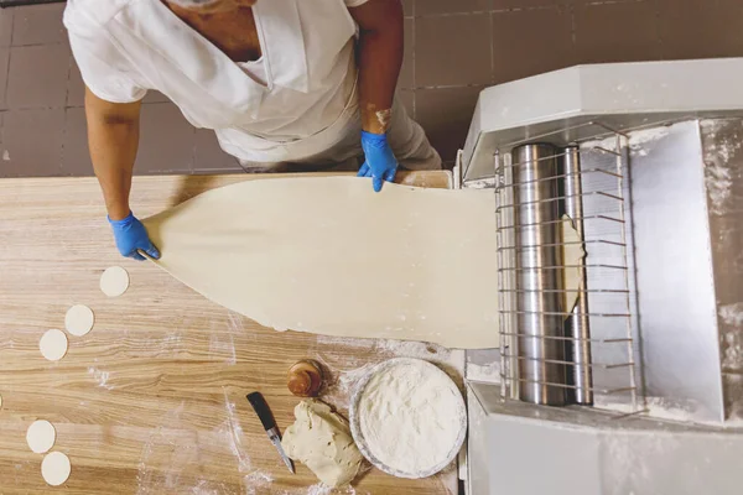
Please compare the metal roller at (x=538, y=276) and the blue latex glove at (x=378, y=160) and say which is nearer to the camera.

metal roller

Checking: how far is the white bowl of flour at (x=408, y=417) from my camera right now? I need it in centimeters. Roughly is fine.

159

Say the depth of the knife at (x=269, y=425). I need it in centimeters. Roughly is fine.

168

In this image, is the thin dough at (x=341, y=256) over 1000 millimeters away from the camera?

yes

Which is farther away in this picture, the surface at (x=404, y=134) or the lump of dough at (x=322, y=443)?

surface at (x=404, y=134)

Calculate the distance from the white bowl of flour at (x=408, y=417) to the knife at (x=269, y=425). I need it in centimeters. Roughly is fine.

36

